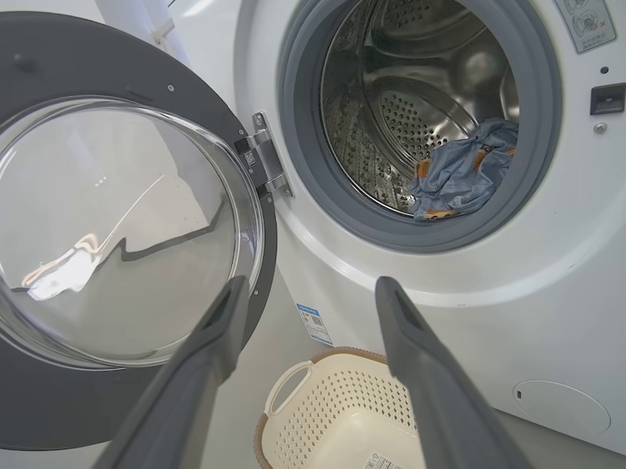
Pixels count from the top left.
Depth estimate for the point at column 14, row 83, please. Reply in plain English.
The point at column 14, row 83 is at a depth of 243 millimetres.
Depth estimate for the point at column 514, row 387, please. Reply in plain English.
The point at column 514, row 387 is at a depth of 409 millimetres.
Depth estimate for the point at column 531, row 372, please. Reply in plain English.
The point at column 531, row 372 is at a depth of 378 millimetres.
Depth estimate for the point at column 379, row 451, please. Reply in plain English.
The point at column 379, row 451 is at a depth of 477 millimetres.
Depth estimate for the point at column 158, row 306, please. Reply in plain English.
The point at column 158, row 306 is at a depth of 367 millimetres.
Depth estimate for the point at column 517, row 204, please. Reply in plain English.
The point at column 517, row 204 is at a depth of 303 millimetres.
Depth reading at the point at column 527, row 21? Reply in plain English.
The estimated depth of the point at column 527, row 21 from the camera is 228 millimetres.
